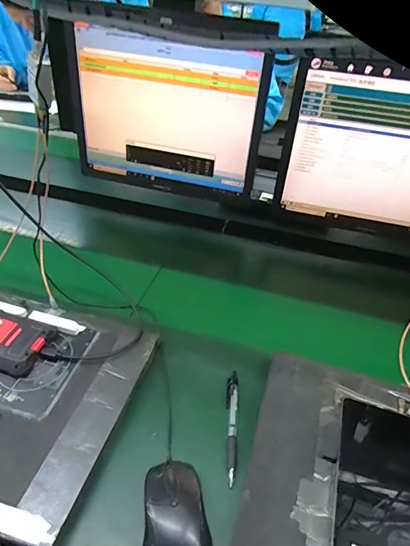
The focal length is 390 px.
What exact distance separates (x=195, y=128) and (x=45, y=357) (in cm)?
46.8

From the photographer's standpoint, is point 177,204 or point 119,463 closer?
point 119,463

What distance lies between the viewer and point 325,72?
1.899 feet

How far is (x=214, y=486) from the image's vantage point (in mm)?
412

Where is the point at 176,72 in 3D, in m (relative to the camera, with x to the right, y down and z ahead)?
(-0.049, -0.345, 0.668)

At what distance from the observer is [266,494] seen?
0.385 m

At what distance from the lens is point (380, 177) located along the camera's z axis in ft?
2.192

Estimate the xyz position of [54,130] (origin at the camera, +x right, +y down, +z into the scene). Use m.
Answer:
(-0.422, -0.399, 1.091)

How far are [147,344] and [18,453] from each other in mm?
186

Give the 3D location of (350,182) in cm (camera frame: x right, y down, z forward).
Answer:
(25.5, -15.8, 68.5)

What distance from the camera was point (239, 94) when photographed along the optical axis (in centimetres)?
65.1

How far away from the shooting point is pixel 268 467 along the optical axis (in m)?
0.403

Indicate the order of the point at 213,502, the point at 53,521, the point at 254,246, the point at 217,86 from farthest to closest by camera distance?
the point at 254,246, the point at 217,86, the point at 213,502, the point at 53,521

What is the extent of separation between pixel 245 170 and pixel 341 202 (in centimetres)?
18.6

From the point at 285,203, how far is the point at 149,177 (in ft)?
0.896

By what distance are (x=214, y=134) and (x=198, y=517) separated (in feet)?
1.935

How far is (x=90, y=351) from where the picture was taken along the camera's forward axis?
0.495m

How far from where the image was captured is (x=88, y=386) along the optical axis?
459mm

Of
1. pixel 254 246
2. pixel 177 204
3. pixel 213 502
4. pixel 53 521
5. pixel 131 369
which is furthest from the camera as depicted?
pixel 177 204

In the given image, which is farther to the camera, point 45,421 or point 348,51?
point 45,421

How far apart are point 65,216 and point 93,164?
0.463 feet

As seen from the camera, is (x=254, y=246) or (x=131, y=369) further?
(x=254, y=246)

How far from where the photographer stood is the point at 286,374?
1.611 feet
